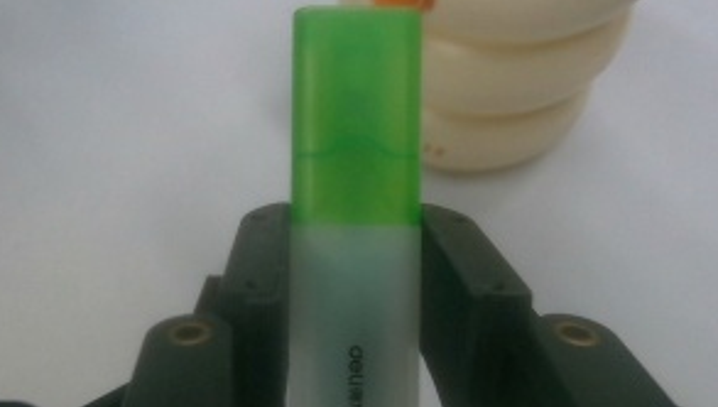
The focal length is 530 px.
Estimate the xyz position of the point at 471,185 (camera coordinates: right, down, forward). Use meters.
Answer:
(0.044, -0.007, 0.220)

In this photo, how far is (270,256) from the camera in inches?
3.01

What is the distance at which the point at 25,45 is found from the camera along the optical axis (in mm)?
253

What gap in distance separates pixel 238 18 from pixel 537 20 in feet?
0.536

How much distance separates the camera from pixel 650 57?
261 millimetres

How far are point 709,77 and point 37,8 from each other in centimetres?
33.1

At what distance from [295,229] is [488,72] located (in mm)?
114

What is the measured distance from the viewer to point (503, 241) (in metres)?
0.207

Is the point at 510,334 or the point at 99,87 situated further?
the point at 99,87

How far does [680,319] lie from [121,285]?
199 mm

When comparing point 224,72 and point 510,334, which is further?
point 224,72

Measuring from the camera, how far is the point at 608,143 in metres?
0.234

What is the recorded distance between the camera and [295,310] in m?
0.081

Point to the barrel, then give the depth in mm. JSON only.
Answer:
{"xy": [354, 346], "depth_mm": 79}

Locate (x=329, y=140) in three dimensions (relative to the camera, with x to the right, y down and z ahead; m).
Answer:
(-0.005, -0.009, 0.079)

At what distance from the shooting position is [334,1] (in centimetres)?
27.6

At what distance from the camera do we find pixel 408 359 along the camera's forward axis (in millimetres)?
81

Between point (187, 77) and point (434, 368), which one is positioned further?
point (187, 77)
